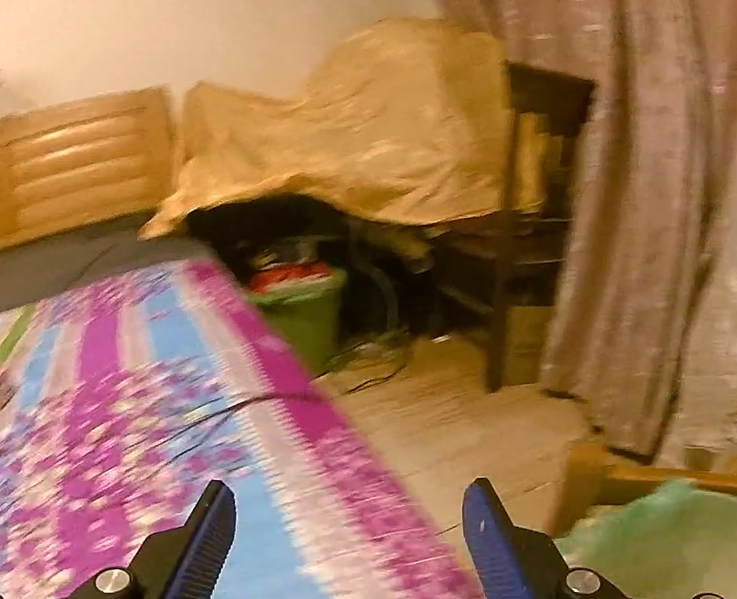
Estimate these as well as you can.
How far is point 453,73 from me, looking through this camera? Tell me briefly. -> From the viewpoint of this photo, point 453,73 is 1.51 m away.
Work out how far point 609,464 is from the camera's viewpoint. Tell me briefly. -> Seen from the camera, point 609,464 lies at a depth of 0.33 m.
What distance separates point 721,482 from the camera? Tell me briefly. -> Point 721,482 is at a depth of 0.30 m.
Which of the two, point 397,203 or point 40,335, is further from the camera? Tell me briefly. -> Measured from the camera, the farther of point 397,203 and point 40,335 is point 397,203.
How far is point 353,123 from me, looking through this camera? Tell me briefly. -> Point 353,123 appears at a camera distance of 1.59 m.
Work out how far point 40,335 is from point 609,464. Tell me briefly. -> The direct distance between point 40,335 and point 609,464 works out to 0.88 m.
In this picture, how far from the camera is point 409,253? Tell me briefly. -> Looking through the camera, point 409,253 is about 1.57 m away.
